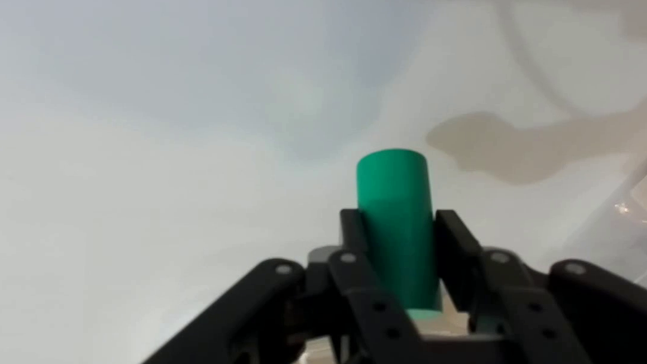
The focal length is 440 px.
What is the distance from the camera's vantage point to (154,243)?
0.22m

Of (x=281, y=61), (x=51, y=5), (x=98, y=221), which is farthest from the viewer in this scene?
(x=98, y=221)

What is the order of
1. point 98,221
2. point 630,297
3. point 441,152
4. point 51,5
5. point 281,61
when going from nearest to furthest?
point 630,297
point 51,5
point 281,61
point 98,221
point 441,152

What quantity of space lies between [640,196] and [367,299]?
0.34 meters

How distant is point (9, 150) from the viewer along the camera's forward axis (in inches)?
6.17

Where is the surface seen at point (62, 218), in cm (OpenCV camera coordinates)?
(-11.3, 1.6, 18.7)

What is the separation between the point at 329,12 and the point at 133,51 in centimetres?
7.0

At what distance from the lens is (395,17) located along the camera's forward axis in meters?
0.17

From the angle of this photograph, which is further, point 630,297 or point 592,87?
point 592,87

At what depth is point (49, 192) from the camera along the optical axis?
0.17m

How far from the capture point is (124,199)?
0.19 metres

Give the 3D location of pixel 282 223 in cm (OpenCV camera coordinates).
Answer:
(-2.3, 2.3, 24.3)

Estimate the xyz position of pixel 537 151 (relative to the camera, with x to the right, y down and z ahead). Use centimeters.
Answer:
(13.4, -1.9, 28.0)

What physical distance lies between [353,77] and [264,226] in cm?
9.6

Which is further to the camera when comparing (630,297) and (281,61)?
(281,61)

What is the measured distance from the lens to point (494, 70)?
21.4 centimetres

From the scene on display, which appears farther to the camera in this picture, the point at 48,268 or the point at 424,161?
the point at 48,268

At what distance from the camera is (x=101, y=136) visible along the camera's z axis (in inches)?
6.51

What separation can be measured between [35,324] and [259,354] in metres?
0.19

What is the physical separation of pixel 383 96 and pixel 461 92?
0.04 metres

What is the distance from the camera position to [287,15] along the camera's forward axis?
157mm

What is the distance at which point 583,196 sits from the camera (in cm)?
34.8

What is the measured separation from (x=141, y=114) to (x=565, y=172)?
0.28m
